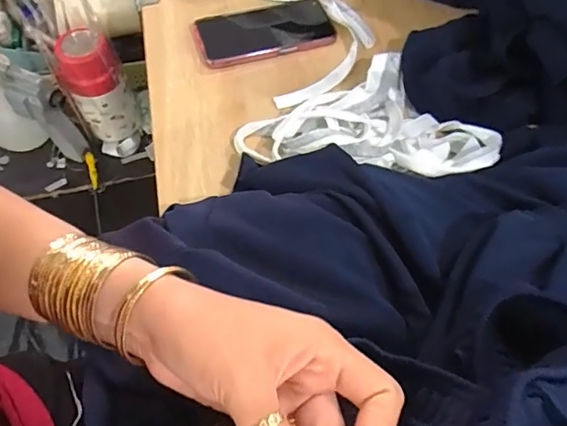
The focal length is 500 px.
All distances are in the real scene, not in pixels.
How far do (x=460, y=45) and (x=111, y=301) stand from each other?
456 millimetres

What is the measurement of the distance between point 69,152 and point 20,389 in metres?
0.624

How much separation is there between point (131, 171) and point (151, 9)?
37.0 cm

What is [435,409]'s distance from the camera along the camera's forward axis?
28.7 centimetres

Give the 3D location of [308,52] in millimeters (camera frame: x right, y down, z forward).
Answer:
(30, -191, 588)

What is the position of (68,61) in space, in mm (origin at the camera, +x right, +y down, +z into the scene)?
(-335, -236, 772)

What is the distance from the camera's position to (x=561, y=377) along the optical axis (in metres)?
0.227

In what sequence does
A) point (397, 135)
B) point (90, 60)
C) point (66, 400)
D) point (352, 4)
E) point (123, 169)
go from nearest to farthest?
point (66, 400)
point (397, 135)
point (352, 4)
point (90, 60)
point (123, 169)

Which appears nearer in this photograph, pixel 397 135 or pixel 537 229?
pixel 537 229

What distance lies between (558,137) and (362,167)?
0.194m

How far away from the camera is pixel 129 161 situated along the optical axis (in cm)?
92.9

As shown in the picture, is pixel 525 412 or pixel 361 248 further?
pixel 361 248

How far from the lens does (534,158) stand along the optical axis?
1.523 ft

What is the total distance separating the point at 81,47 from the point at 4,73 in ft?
0.414

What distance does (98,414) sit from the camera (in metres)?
0.377

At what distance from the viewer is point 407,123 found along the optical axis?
514mm

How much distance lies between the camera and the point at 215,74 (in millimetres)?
570

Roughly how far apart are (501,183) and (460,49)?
0.539ft

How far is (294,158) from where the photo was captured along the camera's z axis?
1.495ft

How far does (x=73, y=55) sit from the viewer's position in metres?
0.775

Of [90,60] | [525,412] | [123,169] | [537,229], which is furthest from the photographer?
[123,169]

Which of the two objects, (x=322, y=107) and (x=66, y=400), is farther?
(x=322, y=107)

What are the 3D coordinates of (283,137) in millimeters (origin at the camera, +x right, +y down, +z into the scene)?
(0, -75, 492)
